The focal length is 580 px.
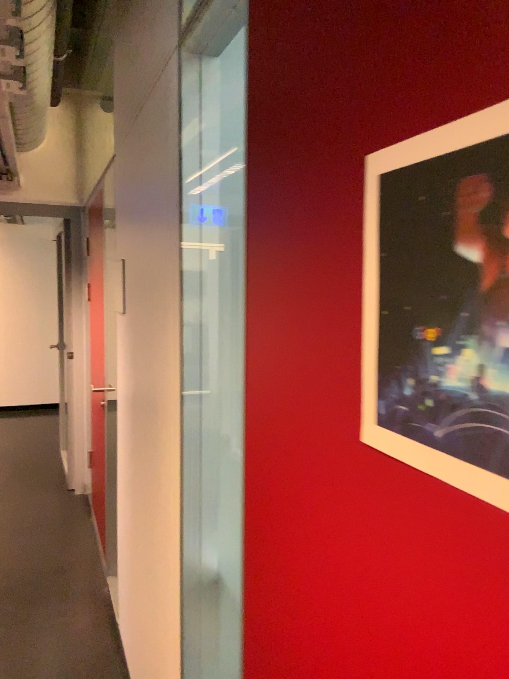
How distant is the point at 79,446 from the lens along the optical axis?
4.31m

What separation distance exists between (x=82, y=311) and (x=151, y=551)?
8.75 ft

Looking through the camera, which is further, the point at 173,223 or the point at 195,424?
the point at 173,223

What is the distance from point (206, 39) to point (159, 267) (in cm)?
64

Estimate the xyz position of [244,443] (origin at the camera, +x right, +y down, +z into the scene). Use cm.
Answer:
(-2, 16, 90)

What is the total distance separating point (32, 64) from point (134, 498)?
1636 mm

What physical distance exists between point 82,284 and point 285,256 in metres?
3.69

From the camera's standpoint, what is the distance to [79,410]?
4.28 m

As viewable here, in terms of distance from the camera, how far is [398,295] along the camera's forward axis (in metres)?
0.52

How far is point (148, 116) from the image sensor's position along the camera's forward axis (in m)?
1.78

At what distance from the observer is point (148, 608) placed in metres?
1.99

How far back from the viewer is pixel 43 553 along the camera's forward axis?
3555mm

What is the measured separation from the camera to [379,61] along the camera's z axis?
0.55 m

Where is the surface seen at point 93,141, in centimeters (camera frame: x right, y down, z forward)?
(-116, -143, 419)

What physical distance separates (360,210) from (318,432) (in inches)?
10.4

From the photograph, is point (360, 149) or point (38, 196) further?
point (38, 196)

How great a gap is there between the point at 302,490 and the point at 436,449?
285 mm

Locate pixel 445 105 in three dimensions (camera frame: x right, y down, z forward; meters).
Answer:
(0.15, -0.18, 0.46)

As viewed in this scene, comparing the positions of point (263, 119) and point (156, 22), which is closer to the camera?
point (263, 119)

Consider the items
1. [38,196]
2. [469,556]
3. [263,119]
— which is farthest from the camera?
[38,196]

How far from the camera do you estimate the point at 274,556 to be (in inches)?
32.5

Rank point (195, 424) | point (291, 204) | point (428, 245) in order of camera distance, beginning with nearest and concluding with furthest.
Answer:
point (428, 245) → point (291, 204) → point (195, 424)

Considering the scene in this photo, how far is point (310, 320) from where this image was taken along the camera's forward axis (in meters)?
0.70
